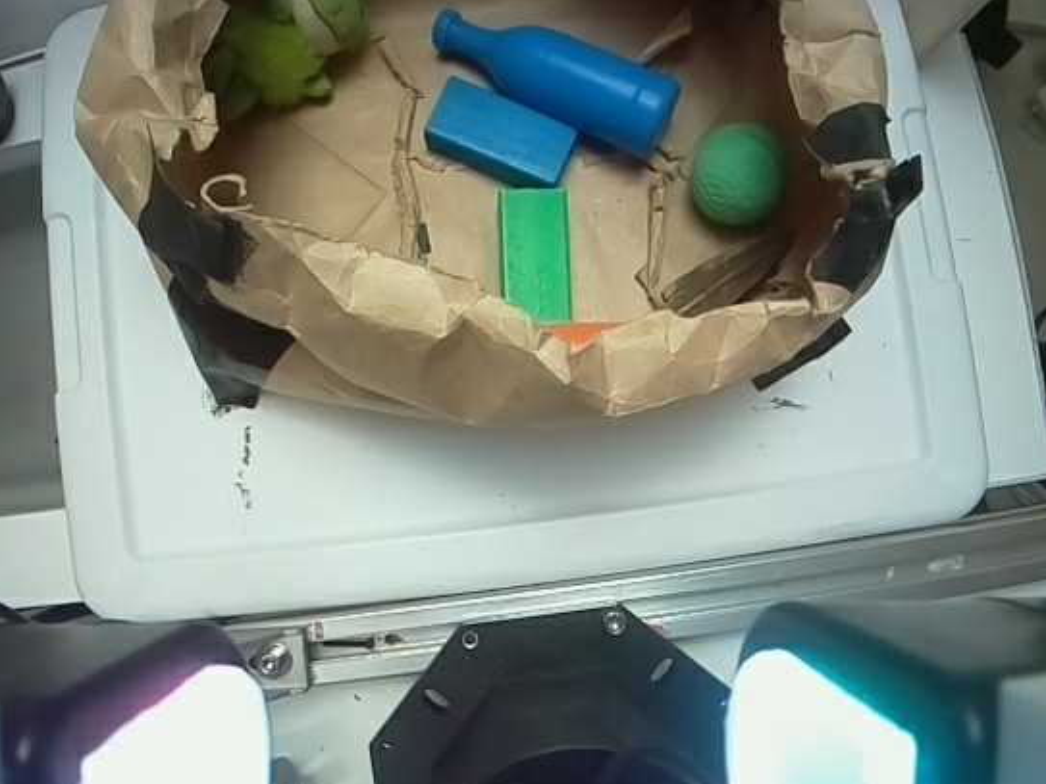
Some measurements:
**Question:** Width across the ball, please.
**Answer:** Approximately 3.8 cm.

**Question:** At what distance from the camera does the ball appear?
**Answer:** Approximately 24.8 cm.

